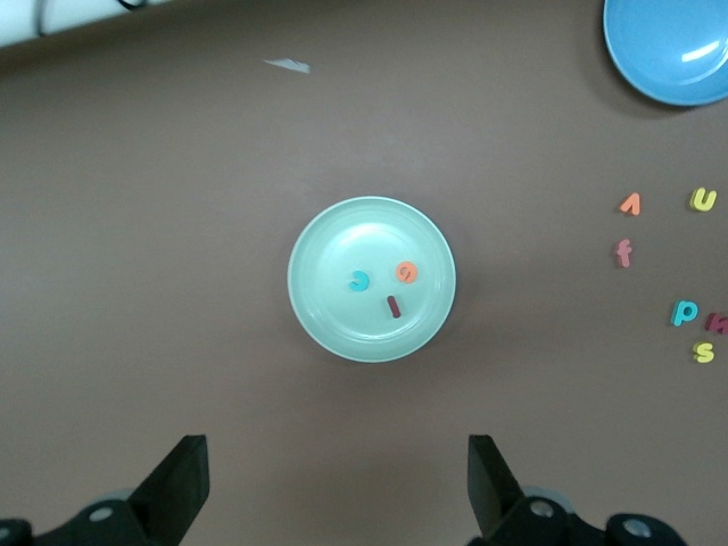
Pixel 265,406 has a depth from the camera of 57.0 centimeters.
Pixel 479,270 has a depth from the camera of 54.1 centimeters.
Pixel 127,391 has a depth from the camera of 57.3 centimeters.
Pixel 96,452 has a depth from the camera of 58.5 centimeters.
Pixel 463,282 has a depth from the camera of 54.4 centimeters.
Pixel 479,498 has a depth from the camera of 13.5 centimeters.
